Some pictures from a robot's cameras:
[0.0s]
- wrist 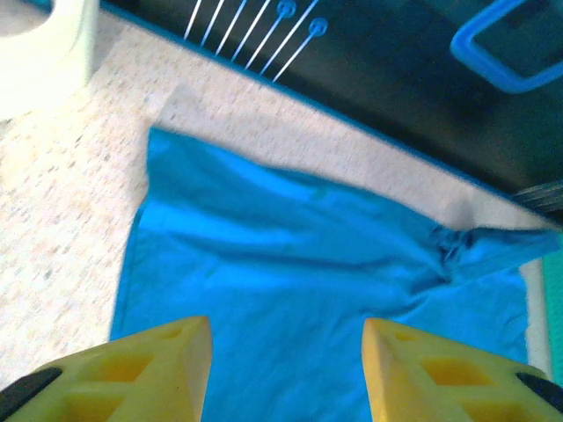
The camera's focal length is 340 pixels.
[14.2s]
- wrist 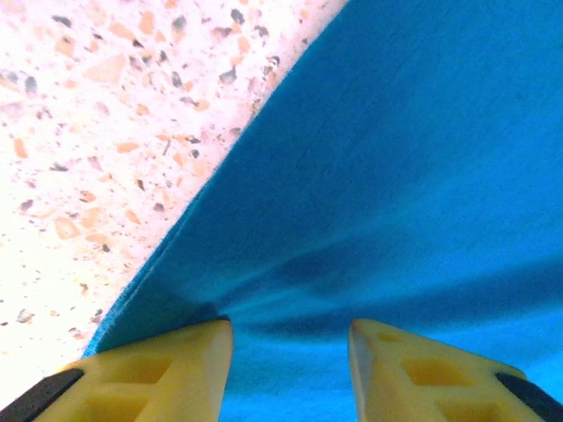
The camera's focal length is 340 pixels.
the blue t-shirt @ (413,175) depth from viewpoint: 0.08 metres
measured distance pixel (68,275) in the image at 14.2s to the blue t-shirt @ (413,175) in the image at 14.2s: 0.08 metres
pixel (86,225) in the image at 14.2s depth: 0.07 metres
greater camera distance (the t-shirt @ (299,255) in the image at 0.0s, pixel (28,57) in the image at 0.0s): the t-shirt @ (299,255) in the image at 0.0s
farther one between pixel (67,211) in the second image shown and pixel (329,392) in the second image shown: pixel (329,392) in the second image shown
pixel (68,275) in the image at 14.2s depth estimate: 0.07 metres
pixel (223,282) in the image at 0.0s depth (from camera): 0.32 metres
